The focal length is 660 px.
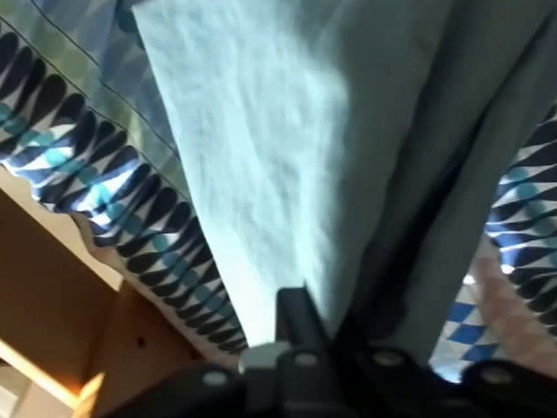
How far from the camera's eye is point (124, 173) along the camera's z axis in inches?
19.99

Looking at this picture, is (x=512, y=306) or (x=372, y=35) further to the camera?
(x=512, y=306)

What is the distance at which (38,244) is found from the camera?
0.620m

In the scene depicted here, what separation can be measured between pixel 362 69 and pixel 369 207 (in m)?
0.030

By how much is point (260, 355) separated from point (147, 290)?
50.2 centimetres

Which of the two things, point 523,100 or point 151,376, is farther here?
point 151,376

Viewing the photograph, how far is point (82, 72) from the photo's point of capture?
1.443 feet

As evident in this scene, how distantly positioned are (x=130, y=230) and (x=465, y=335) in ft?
1.087

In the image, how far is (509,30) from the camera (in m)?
0.153

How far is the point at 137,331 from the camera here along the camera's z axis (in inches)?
25.67

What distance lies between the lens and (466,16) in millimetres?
153

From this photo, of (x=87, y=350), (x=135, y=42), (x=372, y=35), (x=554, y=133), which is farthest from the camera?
(x=87, y=350)

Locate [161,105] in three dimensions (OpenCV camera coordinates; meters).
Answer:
(-0.090, -0.079, 0.499)

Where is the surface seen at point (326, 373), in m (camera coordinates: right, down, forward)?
(0.009, 0.031, 0.124)

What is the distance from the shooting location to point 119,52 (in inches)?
17.89

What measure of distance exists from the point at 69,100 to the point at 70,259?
9.91 inches

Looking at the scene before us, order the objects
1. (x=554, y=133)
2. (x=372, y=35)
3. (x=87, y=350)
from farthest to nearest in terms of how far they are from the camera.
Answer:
(x=87, y=350), (x=554, y=133), (x=372, y=35)

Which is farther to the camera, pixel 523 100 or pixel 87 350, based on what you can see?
pixel 87 350

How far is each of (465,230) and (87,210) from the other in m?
0.423

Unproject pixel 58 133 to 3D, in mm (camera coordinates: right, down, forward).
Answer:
(-155, -54, 452)

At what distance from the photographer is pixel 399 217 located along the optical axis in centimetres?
15.1

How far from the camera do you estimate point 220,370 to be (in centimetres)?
11.8

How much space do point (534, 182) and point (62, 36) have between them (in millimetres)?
375
